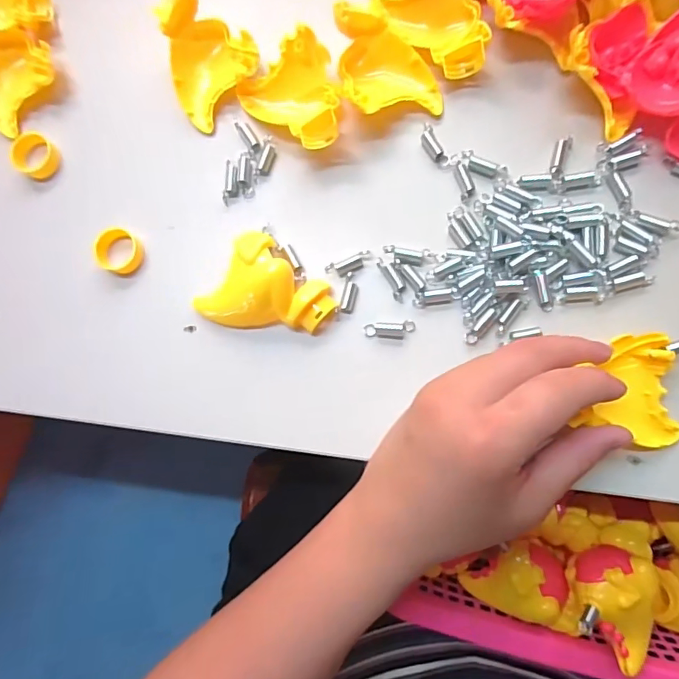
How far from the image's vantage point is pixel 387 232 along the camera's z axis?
283mm

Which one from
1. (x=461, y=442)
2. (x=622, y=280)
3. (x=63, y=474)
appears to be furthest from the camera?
(x=63, y=474)

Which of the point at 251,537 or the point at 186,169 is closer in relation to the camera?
the point at 186,169

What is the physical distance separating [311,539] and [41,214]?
0.254 m

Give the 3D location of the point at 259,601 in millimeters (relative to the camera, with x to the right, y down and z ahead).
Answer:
(-44, 146, 270)

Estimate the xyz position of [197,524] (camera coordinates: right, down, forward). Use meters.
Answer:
(-0.386, 0.501, 1.320)

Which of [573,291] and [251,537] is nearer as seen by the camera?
[573,291]

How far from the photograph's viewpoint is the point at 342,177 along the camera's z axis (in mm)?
291

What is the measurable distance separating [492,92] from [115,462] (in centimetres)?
118.8

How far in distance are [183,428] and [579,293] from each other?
0.232 meters

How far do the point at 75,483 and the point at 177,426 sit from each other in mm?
1060

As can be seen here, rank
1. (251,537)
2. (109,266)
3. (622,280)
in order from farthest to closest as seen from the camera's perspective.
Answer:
(251,537) → (109,266) → (622,280)

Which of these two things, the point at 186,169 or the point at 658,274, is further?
the point at 186,169

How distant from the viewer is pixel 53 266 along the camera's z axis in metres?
0.297

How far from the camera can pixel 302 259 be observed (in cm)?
28.2

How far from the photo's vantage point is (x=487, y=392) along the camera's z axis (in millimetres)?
207

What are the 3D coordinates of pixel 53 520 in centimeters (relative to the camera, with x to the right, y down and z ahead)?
(-67.4, 42.7, 114.8)

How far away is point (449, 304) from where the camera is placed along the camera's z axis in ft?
0.891

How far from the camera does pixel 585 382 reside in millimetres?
203

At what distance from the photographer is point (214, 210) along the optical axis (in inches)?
11.55

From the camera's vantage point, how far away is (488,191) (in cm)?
27.7

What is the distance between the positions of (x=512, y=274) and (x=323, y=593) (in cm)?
19.4

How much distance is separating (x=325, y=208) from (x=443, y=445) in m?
0.158
